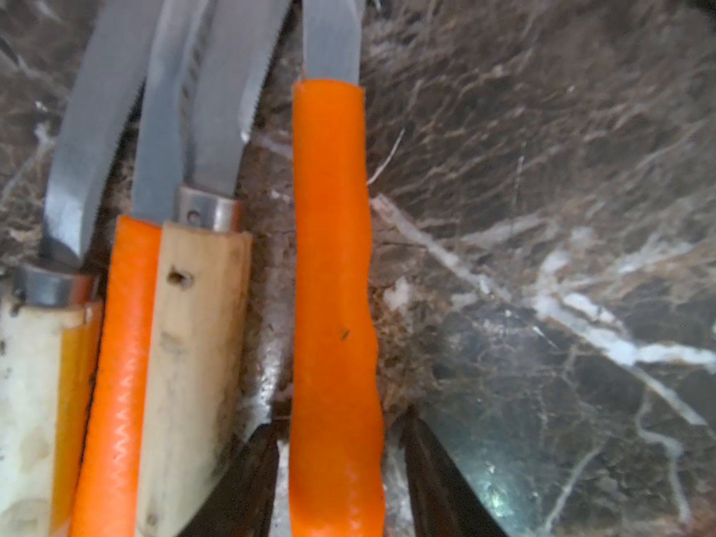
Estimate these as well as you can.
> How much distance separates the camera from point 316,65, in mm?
roughly 66 millimeters
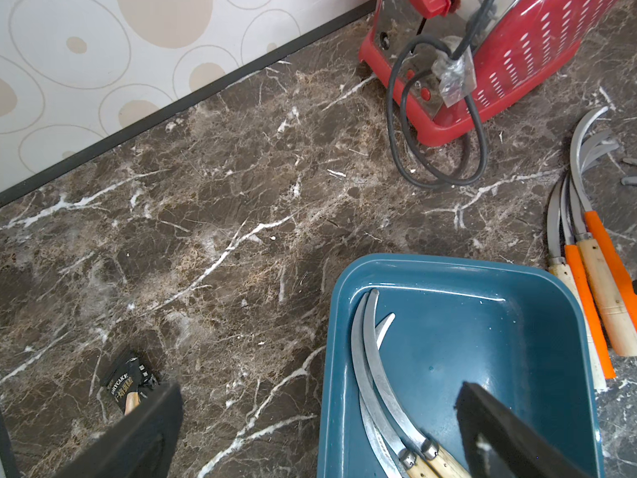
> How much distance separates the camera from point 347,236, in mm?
roughly 361 millimeters
